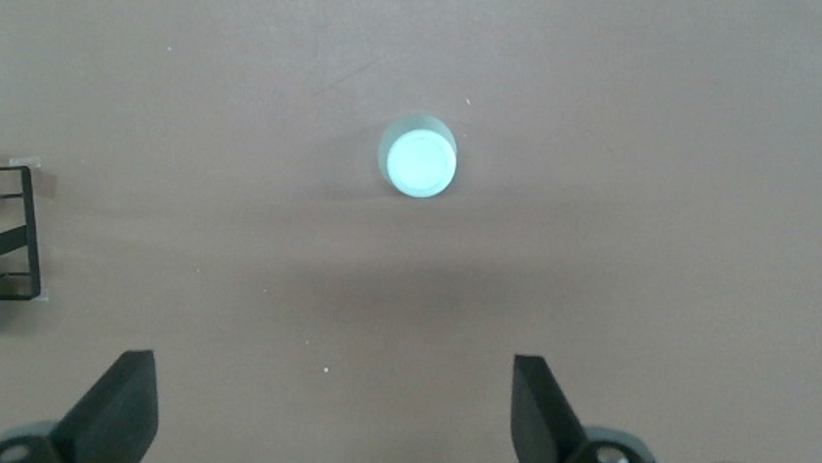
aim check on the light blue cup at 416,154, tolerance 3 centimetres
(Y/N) N
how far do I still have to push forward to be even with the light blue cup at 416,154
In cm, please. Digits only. 33.3
